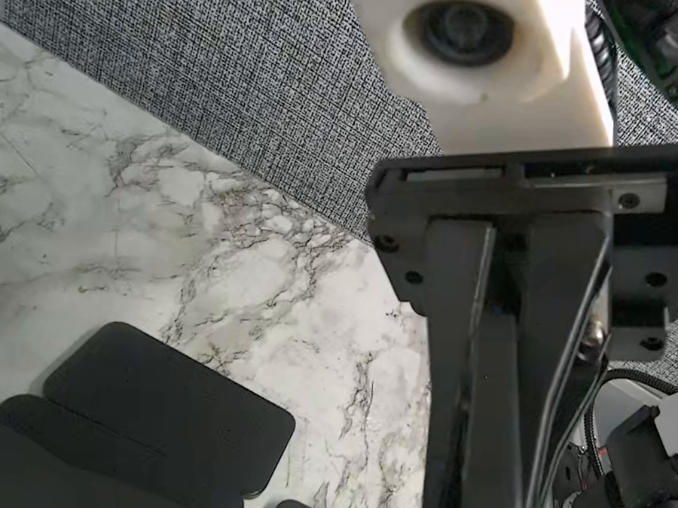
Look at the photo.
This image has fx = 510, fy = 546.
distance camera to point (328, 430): 42.2 cm
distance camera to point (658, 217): 13.1 cm
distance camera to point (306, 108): 64.4 cm
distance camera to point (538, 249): 12.5 cm
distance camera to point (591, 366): 13.4 cm
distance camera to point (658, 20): 16.7 cm
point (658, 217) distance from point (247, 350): 36.7 cm
